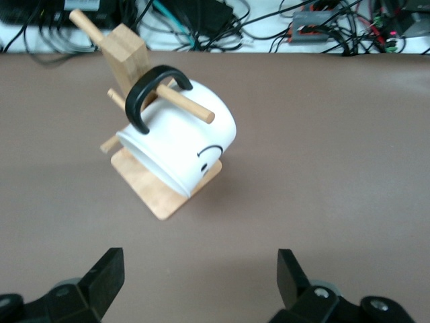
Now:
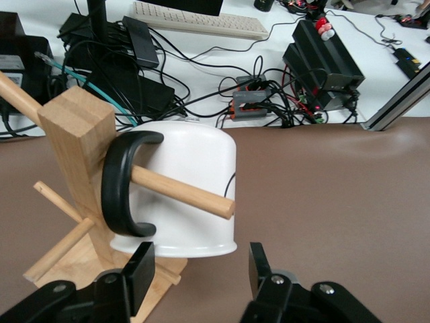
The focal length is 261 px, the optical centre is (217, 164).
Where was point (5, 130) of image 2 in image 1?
[89, 45]
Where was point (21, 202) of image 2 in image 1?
[102, 105]
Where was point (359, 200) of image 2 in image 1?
[406, 141]
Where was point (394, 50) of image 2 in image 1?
out of view
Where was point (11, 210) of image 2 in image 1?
[96, 111]
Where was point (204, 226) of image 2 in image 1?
[207, 131]
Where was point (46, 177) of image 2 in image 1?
[119, 87]
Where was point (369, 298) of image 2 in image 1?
[380, 229]
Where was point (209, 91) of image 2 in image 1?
[269, 11]
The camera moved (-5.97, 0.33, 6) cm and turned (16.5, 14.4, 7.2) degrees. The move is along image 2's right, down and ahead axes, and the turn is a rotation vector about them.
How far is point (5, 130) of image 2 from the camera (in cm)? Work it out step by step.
In image 1: (89, 45)
Lens distortion: small
Without the rotation = (89, 45) rotated by (-16.5, -14.4, -7.2) degrees = (-1, 137)
Parallax in y = 137 - 130 = 7 px, too small to triangulate
Depth ≈ 47.2 cm
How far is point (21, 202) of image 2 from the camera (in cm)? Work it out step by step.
In image 1: (102, 105)
Lens distortion: small
Without the rotation = (102, 105) rotated by (-16.5, -14.4, -7.2) degrees = (12, 200)
Parallax in x = 12 - 21 = -9 px, too small to triangulate
Depth ≈ 41.4 cm
